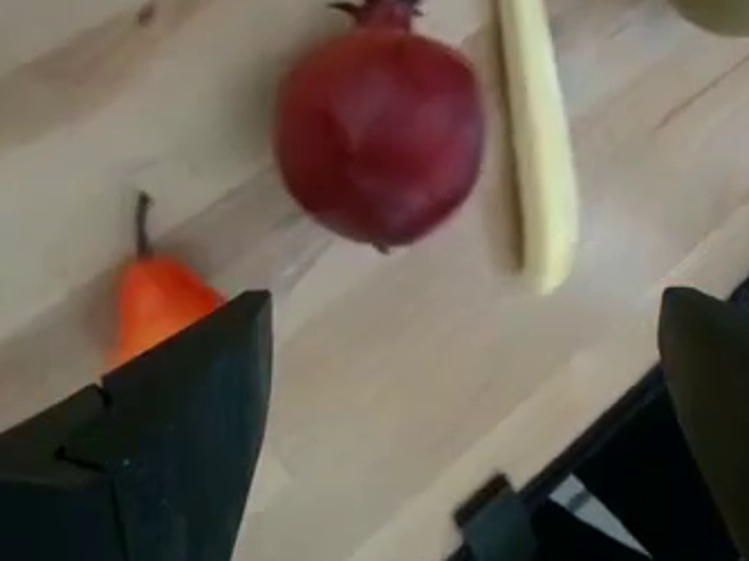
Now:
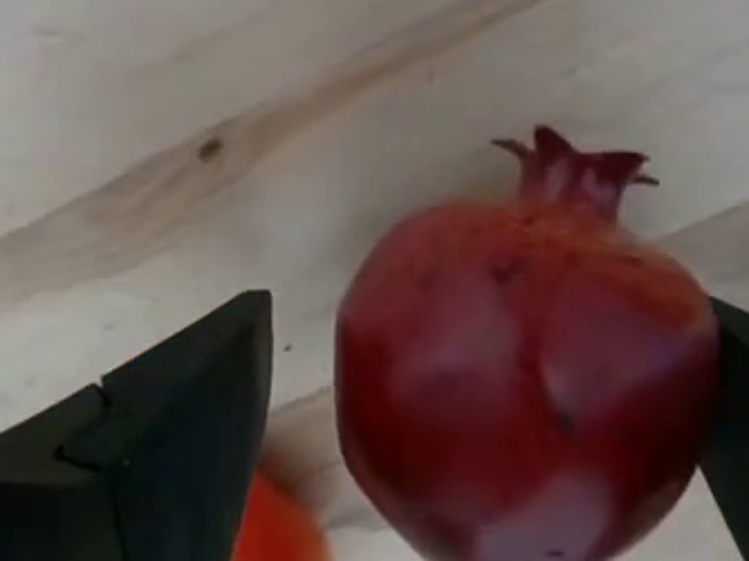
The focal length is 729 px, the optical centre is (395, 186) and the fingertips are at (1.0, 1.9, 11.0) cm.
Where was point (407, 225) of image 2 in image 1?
[318, 48]
